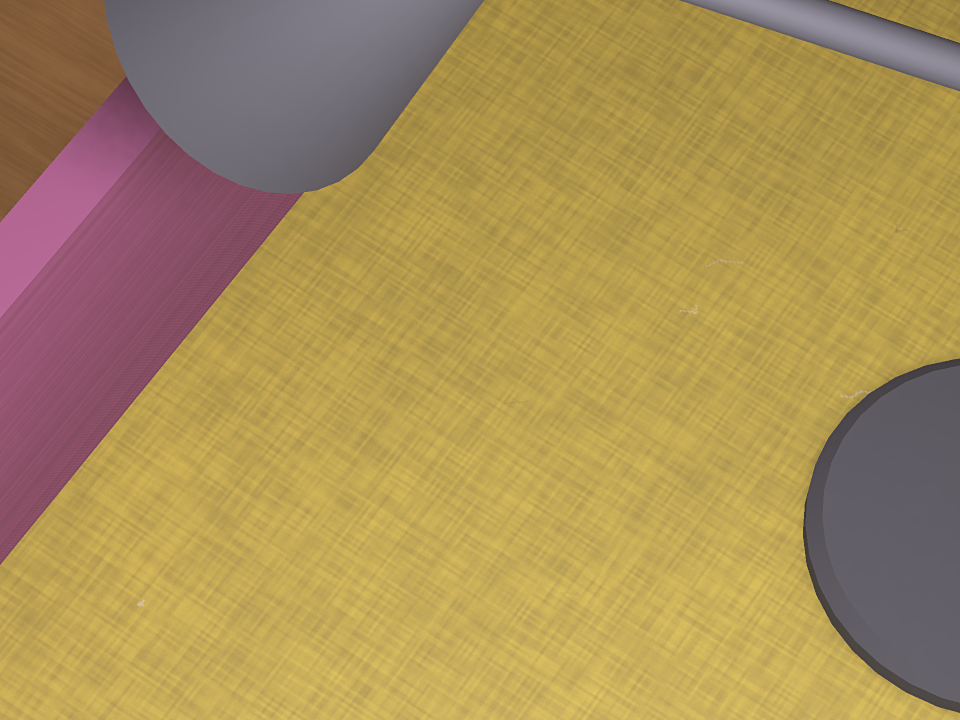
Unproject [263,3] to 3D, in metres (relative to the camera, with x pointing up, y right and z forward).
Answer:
(0.091, -0.056, 0.844)

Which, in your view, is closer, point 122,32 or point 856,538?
point 122,32

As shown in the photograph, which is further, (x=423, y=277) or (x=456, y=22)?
(x=423, y=277)

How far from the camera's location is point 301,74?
0.852 m

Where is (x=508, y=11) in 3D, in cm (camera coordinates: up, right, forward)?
(12.6, 1.0, 119.1)

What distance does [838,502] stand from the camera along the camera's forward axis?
108.3cm

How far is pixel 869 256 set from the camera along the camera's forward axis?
114.7 cm

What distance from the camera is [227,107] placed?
862 millimetres

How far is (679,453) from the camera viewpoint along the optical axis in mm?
1110

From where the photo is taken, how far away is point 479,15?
3.903 feet

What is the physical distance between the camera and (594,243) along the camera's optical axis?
114.7 cm

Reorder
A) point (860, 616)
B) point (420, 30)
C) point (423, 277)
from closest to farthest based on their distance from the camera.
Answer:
point (420, 30)
point (860, 616)
point (423, 277)

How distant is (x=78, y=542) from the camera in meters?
1.090

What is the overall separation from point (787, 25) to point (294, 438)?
321 millimetres

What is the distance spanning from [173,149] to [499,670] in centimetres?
20.1

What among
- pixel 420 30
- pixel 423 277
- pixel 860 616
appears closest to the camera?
pixel 420 30

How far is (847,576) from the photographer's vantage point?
107.1 centimetres

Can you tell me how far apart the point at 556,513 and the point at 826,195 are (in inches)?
6.19

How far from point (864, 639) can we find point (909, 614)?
0.66 inches

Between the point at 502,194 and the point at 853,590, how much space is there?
0.640ft

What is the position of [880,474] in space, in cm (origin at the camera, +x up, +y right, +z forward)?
(-3.8, 13.2, 108.8)

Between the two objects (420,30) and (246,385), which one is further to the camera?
(246,385)

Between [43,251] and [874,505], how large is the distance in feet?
0.950
